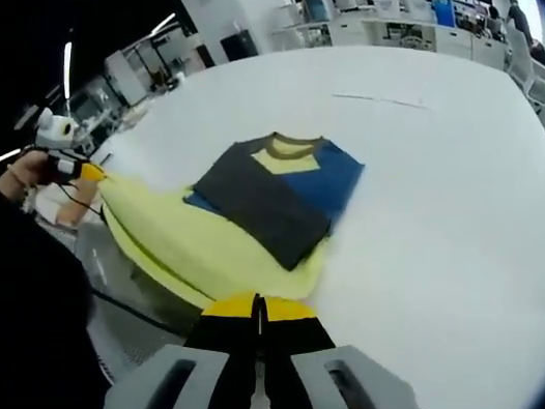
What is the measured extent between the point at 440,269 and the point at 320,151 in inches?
11.84

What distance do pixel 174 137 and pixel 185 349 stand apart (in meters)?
0.807

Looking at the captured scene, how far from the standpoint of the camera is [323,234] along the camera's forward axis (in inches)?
11.59

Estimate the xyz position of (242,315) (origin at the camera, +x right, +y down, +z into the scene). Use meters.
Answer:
(-0.012, 0.048, 0.086)

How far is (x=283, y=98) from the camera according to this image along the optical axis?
629mm

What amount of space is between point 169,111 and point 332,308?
118.3 centimetres

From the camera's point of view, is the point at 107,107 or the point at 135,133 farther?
the point at 107,107

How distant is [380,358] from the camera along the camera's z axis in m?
0.179

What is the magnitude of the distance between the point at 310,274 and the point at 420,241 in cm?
15.9

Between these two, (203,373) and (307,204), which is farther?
(307,204)

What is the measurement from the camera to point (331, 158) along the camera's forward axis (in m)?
0.389

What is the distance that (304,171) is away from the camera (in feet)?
1.270

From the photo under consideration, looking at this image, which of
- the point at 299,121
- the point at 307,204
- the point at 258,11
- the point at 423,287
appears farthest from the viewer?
the point at 258,11

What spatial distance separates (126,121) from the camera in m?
1.193

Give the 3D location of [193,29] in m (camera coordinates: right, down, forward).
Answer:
(-1.223, -2.803, 2.506)

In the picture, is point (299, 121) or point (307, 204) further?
point (299, 121)

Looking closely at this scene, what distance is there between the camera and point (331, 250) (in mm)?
289

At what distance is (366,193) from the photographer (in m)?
0.327

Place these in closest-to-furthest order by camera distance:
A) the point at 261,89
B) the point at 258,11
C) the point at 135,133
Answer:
the point at 261,89 < the point at 135,133 < the point at 258,11

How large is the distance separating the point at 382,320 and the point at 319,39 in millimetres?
4436

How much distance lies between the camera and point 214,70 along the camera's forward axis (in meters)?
1.308

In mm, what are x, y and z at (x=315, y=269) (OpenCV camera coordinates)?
(55, 82, 265)

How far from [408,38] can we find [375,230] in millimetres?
4991
